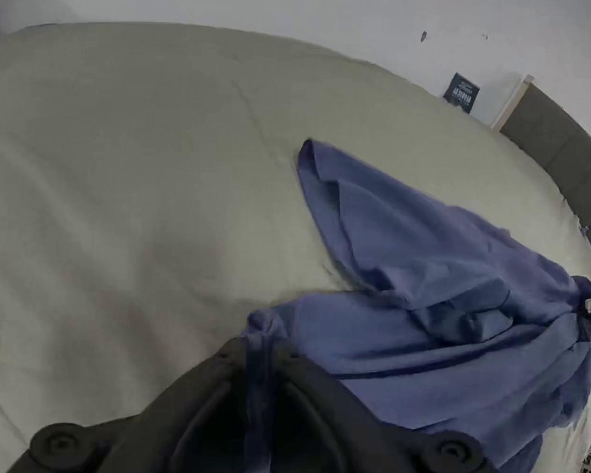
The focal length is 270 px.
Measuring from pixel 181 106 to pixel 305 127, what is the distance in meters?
0.146

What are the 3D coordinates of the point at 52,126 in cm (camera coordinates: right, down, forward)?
(-23.8, -11.1, 17.4)

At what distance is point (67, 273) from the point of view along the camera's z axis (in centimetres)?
11.7

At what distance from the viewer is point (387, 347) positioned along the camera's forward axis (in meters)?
0.155

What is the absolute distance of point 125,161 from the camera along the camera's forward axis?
180 mm

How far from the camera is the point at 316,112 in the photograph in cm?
33.9

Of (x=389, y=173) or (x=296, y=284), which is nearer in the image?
(x=296, y=284)

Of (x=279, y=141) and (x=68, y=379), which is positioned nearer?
(x=68, y=379)

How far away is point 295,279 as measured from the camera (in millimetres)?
173

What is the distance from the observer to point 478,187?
1.299 feet

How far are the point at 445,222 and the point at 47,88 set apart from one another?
47.9 cm

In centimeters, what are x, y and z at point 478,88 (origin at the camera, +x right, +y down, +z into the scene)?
(85.7, -65.6, 91.8)

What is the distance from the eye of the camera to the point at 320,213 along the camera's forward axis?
0.211 meters

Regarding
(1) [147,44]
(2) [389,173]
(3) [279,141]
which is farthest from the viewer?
(1) [147,44]

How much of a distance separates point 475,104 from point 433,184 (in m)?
1.083

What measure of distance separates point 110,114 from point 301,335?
0.893ft

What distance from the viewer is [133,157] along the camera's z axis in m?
0.185

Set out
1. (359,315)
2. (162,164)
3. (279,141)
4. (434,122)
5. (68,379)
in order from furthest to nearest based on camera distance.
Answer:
1. (434,122)
2. (279,141)
3. (162,164)
4. (359,315)
5. (68,379)

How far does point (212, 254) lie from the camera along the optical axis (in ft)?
0.531

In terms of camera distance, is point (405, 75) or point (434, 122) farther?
point (405, 75)

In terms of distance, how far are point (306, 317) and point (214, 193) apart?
0.366 ft

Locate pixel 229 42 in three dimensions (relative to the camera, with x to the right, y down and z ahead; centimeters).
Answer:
(-13.5, -43.7, 48.1)

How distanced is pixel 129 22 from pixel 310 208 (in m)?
0.786
